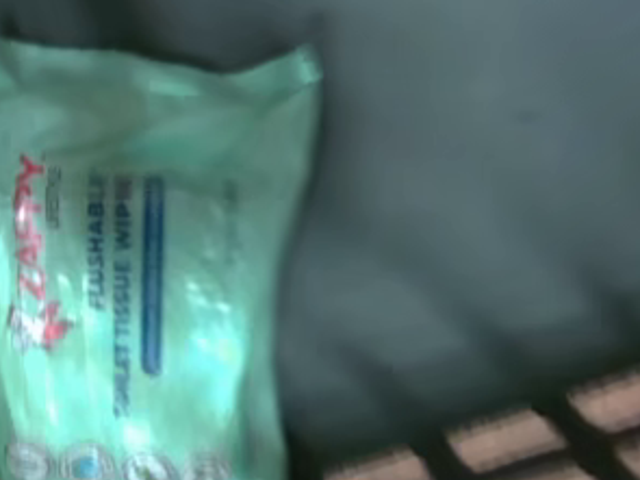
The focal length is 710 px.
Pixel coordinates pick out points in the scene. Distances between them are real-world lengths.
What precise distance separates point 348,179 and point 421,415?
75 mm

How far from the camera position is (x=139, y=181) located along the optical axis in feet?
0.532

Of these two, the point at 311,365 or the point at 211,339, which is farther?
the point at 311,365

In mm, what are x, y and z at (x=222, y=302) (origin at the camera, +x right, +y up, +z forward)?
(-24, -15, 171)

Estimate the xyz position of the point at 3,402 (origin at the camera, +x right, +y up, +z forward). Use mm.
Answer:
(-78, -40, 167)

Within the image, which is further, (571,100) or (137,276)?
(571,100)

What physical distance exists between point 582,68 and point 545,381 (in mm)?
90

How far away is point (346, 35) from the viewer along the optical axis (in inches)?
7.00

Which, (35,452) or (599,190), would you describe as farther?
(599,190)

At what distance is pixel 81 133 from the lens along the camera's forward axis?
0.521 feet

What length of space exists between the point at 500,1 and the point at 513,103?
0.087 feet

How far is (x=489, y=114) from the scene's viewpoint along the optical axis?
0.631 feet

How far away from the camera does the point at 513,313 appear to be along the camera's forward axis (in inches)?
8.39

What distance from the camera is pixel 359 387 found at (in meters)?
0.208

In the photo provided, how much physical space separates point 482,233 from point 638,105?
0.054 m

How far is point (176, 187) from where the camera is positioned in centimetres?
16.5

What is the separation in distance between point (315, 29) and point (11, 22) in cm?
7.3

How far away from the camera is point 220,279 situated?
6.72 inches

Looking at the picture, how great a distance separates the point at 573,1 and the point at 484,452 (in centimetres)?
12.2

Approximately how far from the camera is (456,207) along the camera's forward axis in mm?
198

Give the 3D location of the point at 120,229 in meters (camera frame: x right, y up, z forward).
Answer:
(-0.047, 0.003, 0.162)
